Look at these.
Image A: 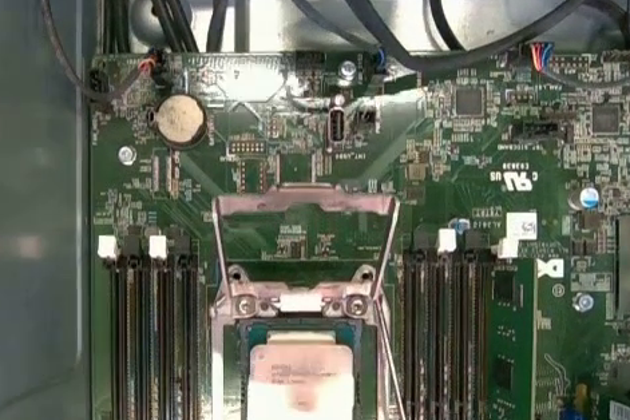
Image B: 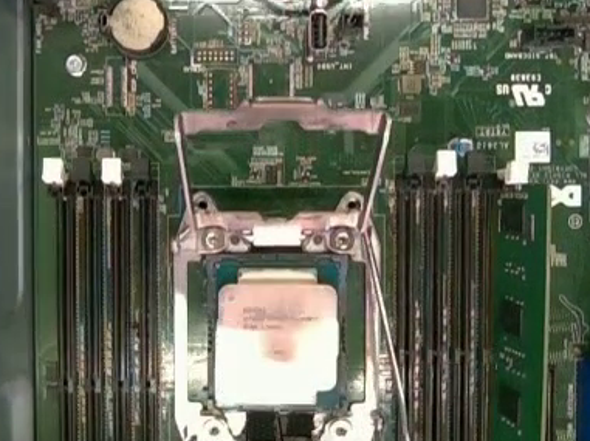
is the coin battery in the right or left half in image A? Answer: Left
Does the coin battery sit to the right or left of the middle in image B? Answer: Left
